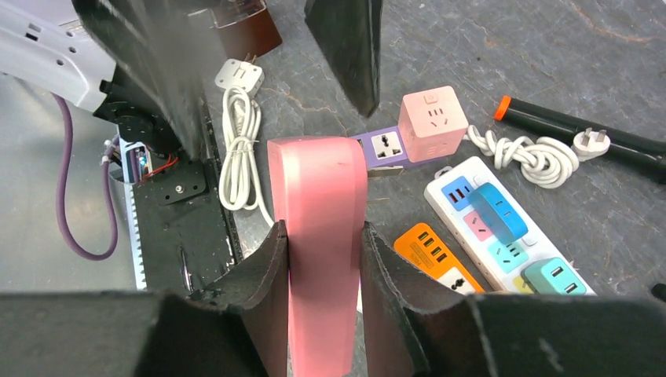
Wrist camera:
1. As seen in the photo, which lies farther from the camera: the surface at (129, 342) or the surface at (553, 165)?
surface at (553, 165)
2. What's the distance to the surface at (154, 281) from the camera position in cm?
42.6
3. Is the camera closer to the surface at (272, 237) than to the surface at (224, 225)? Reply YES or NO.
YES
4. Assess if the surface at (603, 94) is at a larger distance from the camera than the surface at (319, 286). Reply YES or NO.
YES
